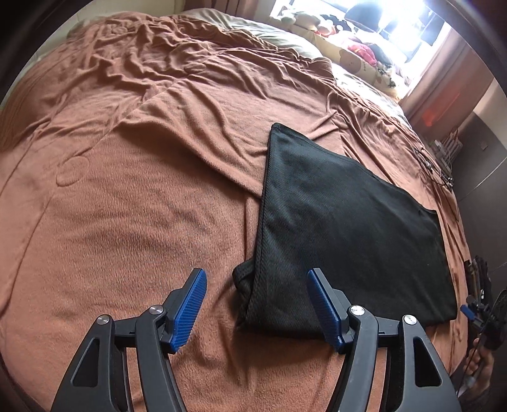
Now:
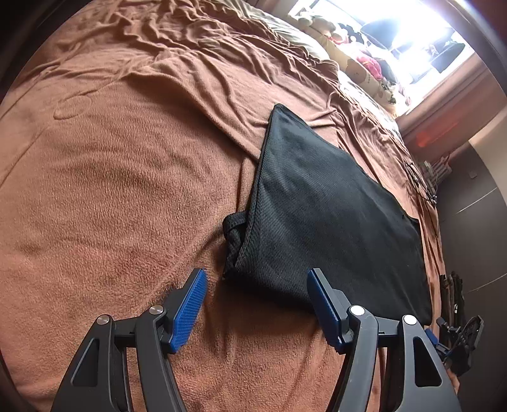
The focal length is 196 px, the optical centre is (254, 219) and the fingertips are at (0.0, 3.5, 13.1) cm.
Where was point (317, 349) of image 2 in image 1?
[333, 369]
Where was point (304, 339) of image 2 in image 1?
[320, 362]
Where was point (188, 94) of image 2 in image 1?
[179, 138]
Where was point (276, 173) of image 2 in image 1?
[279, 209]
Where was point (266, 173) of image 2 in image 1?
[269, 212]
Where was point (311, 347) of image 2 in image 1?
[327, 369]
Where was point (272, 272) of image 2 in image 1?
[283, 315]
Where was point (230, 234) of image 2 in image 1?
[240, 285]
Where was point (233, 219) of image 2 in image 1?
[241, 269]
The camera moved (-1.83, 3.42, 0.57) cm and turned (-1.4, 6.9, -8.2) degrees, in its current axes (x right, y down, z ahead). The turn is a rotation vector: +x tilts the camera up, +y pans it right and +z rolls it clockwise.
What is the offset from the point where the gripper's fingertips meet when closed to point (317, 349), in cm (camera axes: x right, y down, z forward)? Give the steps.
Match in image 1: (333, 369)
Lens distortion: too large to triangulate
Estimated depth ≈ 14.1 cm
Right of the camera ≈ 5.6 cm
Down from the camera ≈ 11.6 cm
Offset = (right, down, depth) - fingertips = (5.6, 11.6, 14.1) - (0.0, 3.5, 13.1) = (5.6, 8.1, 1.0) cm
Would the fingertips close on that exact spot? no
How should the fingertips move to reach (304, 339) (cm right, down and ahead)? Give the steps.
Match in image 1: (320, 362)
Lens distortion: too large to triangulate
Estimated depth ≈ 14.1 cm
Right of the camera ≈ 4.3 cm
Down from the camera ≈ 10.2 cm
Offset = (right, down, depth) - fingertips = (4.3, 10.2, 14.1) - (0.0, 3.5, 13.1) = (4.3, 6.7, 1.0) cm
Would the fingertips close on that exact spot? no
